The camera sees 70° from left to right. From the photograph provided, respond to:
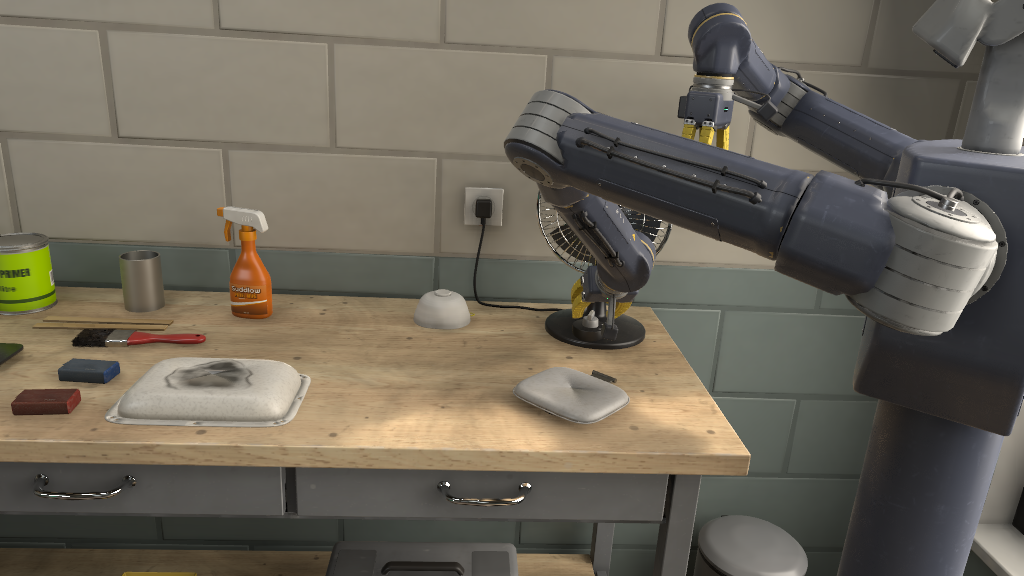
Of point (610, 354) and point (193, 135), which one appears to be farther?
point (193, 135)

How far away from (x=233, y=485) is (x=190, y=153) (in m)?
0.764

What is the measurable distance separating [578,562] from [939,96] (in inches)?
53.56

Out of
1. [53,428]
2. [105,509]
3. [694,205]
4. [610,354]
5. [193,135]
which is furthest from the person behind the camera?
[193,135]

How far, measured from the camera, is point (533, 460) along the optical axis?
3.550 feet

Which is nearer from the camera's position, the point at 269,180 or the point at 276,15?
the point at 276,15

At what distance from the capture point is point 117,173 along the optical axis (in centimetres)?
155.6

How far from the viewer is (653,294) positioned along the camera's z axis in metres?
1.709

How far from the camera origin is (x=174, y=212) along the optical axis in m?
1.589

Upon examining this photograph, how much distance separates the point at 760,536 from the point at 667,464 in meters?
0.805

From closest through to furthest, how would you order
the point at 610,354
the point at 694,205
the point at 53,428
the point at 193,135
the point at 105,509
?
the point at 694,205 < the point at 53,428 < the point at 105,509 < the point at 610,354 < the point at 193,135

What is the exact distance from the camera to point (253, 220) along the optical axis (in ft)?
4.740

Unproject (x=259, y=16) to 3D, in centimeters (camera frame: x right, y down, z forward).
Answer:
(-50.6, -54.4, 147.3)

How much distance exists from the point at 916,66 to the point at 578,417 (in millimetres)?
1111

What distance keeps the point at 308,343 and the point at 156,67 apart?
0.654 meters

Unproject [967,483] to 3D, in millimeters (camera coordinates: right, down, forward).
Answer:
(575, 247, 929)

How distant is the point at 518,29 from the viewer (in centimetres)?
150.8

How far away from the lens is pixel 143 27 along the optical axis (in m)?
1.470

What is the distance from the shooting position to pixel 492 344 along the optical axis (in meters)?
1.446

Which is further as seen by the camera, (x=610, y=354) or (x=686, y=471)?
(x=610, y=354)

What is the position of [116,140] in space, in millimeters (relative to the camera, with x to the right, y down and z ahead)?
(-826, -308, 1536)

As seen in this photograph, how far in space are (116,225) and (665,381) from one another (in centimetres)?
120.2

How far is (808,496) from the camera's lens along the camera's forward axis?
1911 millimetres
